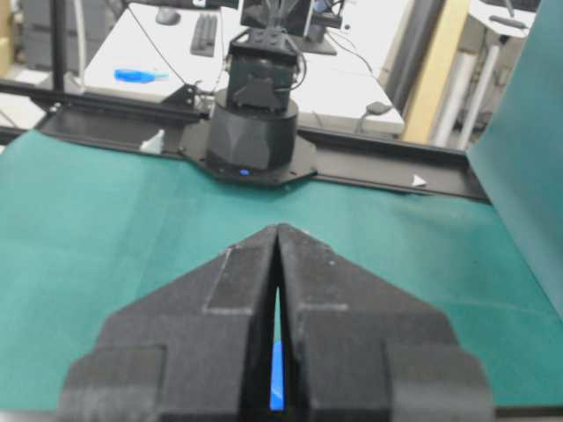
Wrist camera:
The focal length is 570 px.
The surface at <36, 68> lies at roughly 283.2 cm from the camera.
The distance separating the surface at <141, 318> and the surface at <228, 113> is roughly 66.0 cm.
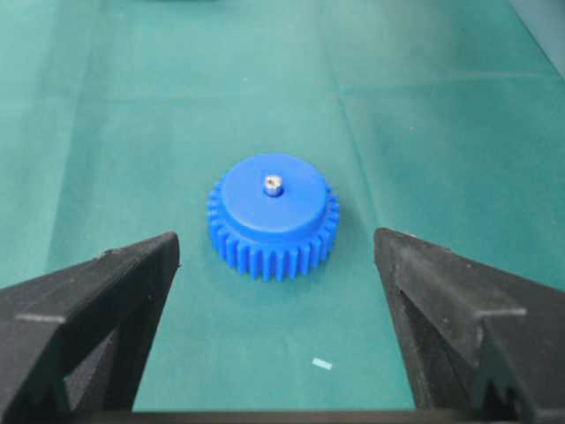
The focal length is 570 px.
The surface at <160, 18> lies at roughly 59.3 cm from the camera.
The distance separating the surface at <529, 259> and the surface at <160, 18> is roughly 42.5 cm.
